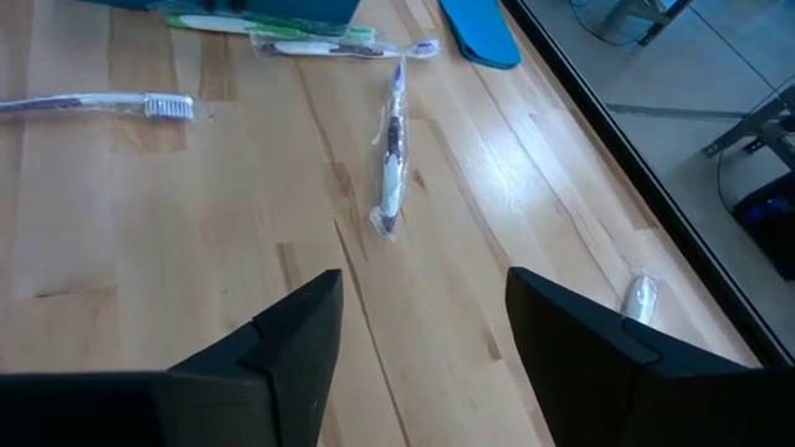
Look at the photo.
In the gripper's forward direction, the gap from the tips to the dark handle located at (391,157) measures 0.232 m.
